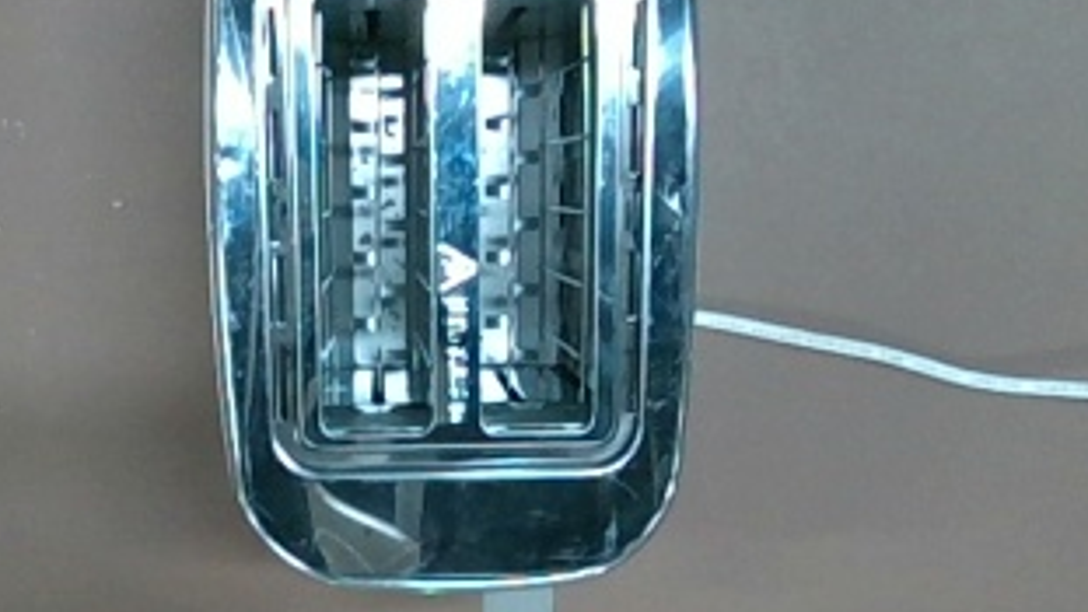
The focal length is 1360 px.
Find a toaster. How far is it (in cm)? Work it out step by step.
Location: (449, 197)
Edges: (208, 195), (697, 195)
Apparent size = 697 - 208 = 489 px
Physical size ~ 15.4 cm
Depth = focal length * physical size / apparent size = 1360 * 15.4 / 489 = 42.8 cm
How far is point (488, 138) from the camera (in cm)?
45.5
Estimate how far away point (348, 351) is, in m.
0.454
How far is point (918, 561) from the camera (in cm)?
63.3
